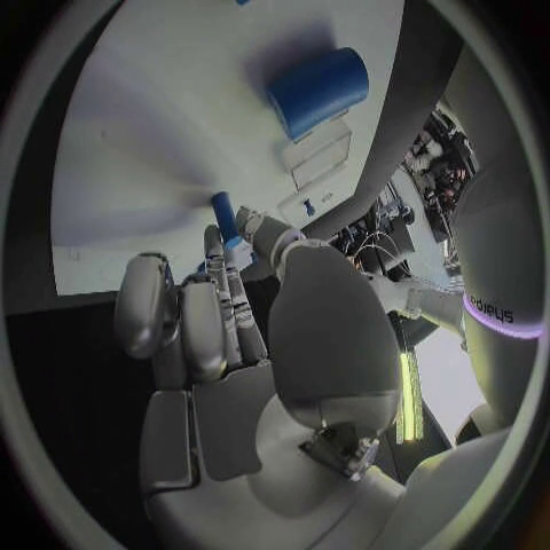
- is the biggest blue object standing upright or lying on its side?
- lying on its side
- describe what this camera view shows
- A grey robotic hand reaches over a white table, with its fingertips at a small blue cylinder, while a larger blue cylinder and a clear plastic piece sit nearby.
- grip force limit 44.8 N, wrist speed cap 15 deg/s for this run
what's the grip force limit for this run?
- 44.8 N
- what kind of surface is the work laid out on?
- a plain white tabletop
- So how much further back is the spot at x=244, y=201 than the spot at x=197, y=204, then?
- Depth difference is 3.6 cm.
